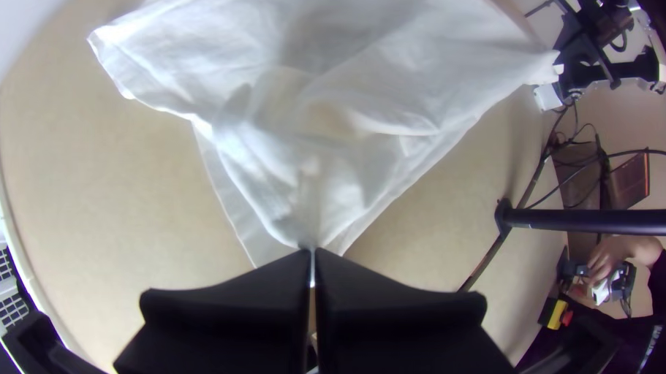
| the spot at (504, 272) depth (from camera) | 33.3 centimeters |
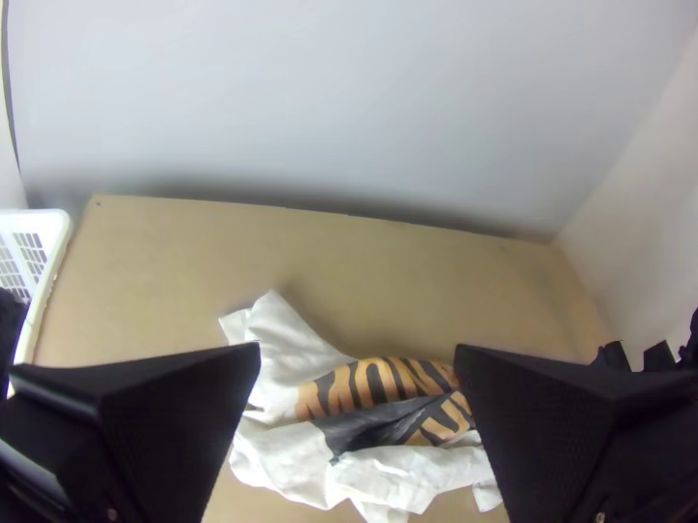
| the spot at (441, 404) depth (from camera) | 37.5 centimeters |
